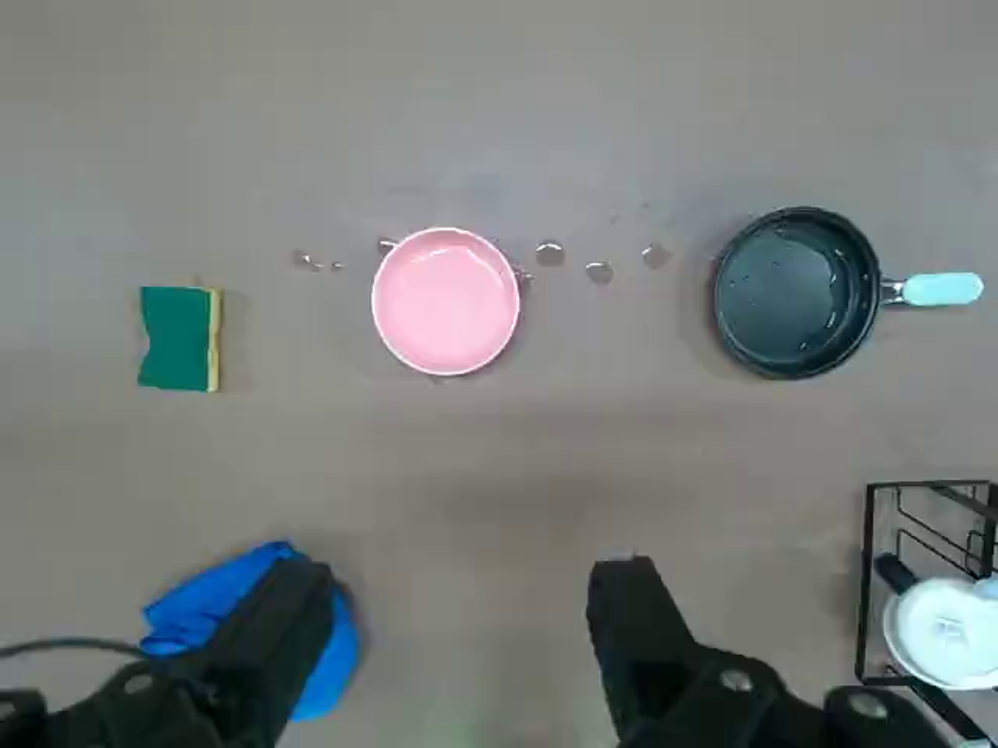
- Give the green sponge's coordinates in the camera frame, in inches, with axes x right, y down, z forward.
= [-12.6, -2.4, 23.5]
